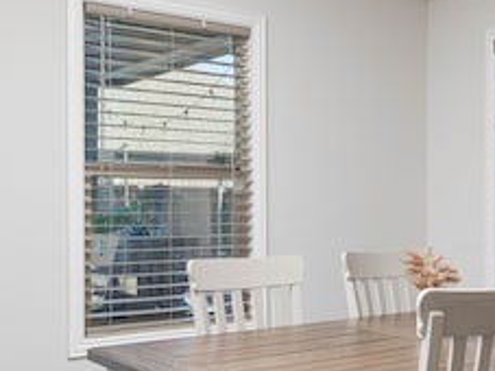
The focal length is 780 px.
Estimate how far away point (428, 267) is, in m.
2.775
